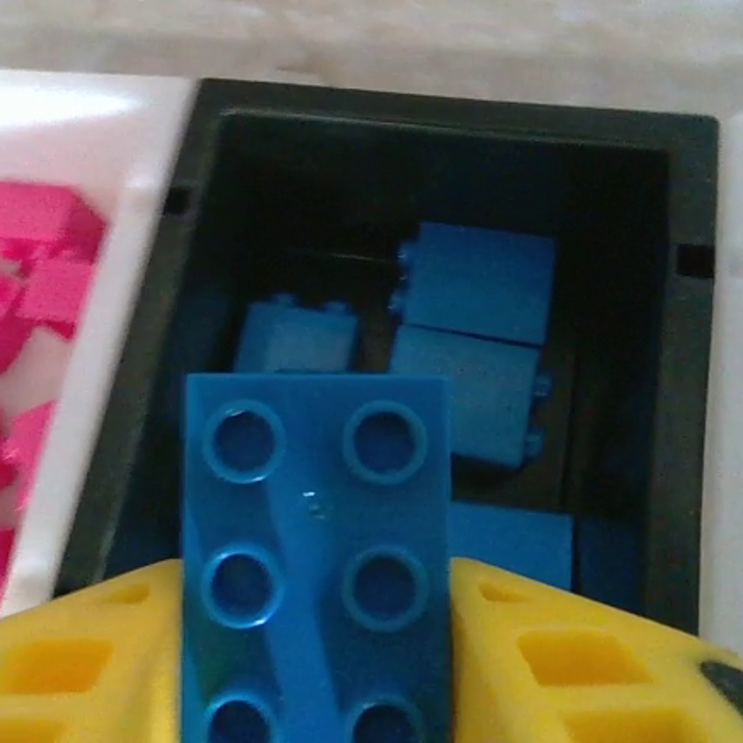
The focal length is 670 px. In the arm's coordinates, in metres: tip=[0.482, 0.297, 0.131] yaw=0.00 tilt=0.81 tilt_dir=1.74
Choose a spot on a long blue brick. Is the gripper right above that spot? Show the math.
Long blue brick: at (317, 505)
Spot straight below the gripper: (313, 594)
Gap right in the image ~ 0.004 m
Gap up in the image ~ 0.010 m
Image right, in the arm's axes = (cos(yaw), sin(yaw)) = (cos(0.00), sin(0.00)) = (1.000, 0.000)
Image up, in the arm's axes = (-sin(yaw), cos(yaw)) = (0.000, 1.000)
Move = gap right * image right + gap up * image up = 0.004 * (1.000, 0.000) + 0.010 * (0.000, 1.000) = (0.004, 0.010) m
New position = tip + move = (0.482, 0.297) + (0.004, 0.010) = (0.486, 0.307) m
Distance to move = sqrt(0.004**2 + 0.010**2) = 0.011 m
Lined up (within 0.02 m)? 0.011 < 0.02, so yes
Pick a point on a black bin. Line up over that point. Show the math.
Black bin: at (445, 109)
Spot straight below the gripper: (313, 594)
Gap right in the image ~ 0.027 m
Gap up in the image ~ 0.102 m
Image right, in the arm's axes = (cos(yaw), sin(yaw)) = (cos(0.00), sin(0.00)) = (1.000, 0.000)
Image up, in the arm's axes = (-sin(yaw), cos(yaw)) = (0.000, 1.000)
Move = gap right * image right + gap up * image up = 0.027 * (1.000, 0.000) + 0.102 * (0.000, 1.000) = (0.027, 0.102) m
New position = tip + move = (0.482, 0.297) + (0.027, 0.102) = (0.509, 0.399) m
Distance to move = sqrt(0.027**2 + 0.102**2) = 0.106 m
Lined up before moving (within 0.02 m)? 0.106 >= 0.02, so no
